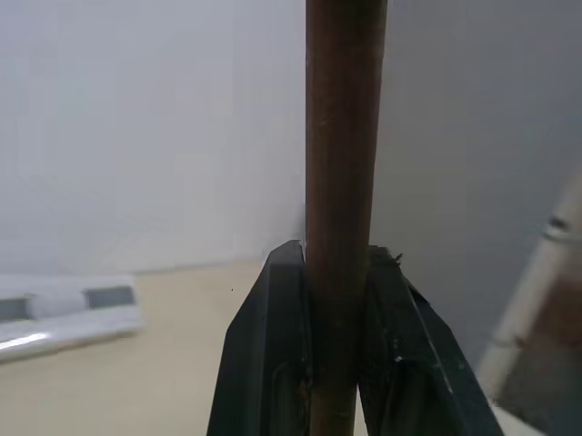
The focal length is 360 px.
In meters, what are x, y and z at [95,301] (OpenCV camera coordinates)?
(-0.234, 0.098, 0.426)

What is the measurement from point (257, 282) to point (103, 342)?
447 millimetres

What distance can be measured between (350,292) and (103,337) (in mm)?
448

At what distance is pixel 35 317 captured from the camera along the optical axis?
1.243 feet

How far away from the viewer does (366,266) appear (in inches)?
2.78

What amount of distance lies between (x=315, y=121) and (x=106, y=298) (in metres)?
0.454

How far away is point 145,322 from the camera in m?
0.496

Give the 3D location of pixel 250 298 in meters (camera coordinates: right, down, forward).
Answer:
(-0.008, 0.016, 0.071)

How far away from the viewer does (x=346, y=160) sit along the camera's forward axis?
0.063 meters

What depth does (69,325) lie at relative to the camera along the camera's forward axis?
39.5 centimetres

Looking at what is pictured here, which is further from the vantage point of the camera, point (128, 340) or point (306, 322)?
point (128, 340)

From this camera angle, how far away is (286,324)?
0.063 metres

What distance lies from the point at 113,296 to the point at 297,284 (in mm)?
440

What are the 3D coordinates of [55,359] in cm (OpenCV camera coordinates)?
(-26.2, 15.5, 39.2)

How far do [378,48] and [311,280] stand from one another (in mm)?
44

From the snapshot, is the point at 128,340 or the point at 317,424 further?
the point at 128,340

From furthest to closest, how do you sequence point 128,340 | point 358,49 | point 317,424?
1. point 128,340
2. point 317,424
3. point 358,49

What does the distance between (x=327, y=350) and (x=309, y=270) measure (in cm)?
1.8

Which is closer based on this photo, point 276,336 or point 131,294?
point 276,336

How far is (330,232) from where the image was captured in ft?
0.218

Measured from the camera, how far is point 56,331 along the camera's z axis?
38.5cm

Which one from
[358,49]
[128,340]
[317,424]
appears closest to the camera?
[358,49]

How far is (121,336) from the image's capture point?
0.455 metres
